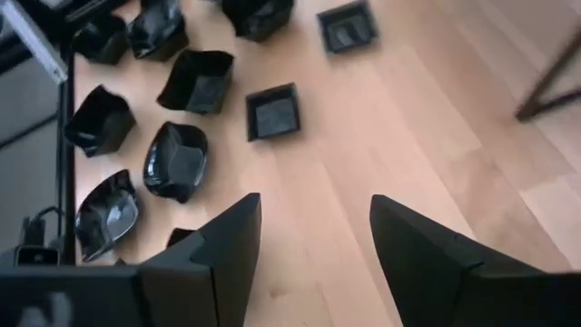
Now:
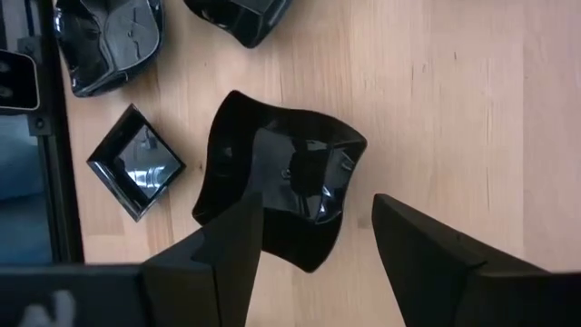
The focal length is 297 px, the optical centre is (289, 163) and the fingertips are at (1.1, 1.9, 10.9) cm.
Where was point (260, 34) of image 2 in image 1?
[190, 194]
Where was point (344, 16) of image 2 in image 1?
[235, 175]
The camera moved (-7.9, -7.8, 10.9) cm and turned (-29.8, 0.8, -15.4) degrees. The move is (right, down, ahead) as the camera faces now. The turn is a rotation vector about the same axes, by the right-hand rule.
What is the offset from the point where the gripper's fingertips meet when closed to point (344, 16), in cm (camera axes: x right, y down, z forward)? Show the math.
Same point in image 1: (235, 175)
Lens distortion: small
Corrected for the turn = (235, 175) rotated by (29.8, -0.8, 15.4) degrees = (244, -9)
Parallax in x = 244 − 344 = -100 px
Pixels from centre = 244 − 289 = -45 px
Depth = (focal length × move right − pixels from centre × move ahead) / parallax = (297 × (-7.9) − (-45) × 10.9) / (-100) = (-2346.3 − (-490.5)) / (-100) = -1855.8 / (-100) = 18.6 cm
Right of the camera = (x − centre x) × depth / focal length = (344 − 289) × 18.6 / 297 = 3.4 cm
Down from the camera = (y − centre y) × depth / focal length = (16 − 163) × 18.6 / 297 = -9.2 cm
From the fingertips = (right, down, depth) − fingertips = (3.4, -9.2, 18.6) − (1.1, 1.9, 10.9) = (2.3, -11.1, 7.7) cm
Between the fingers? no
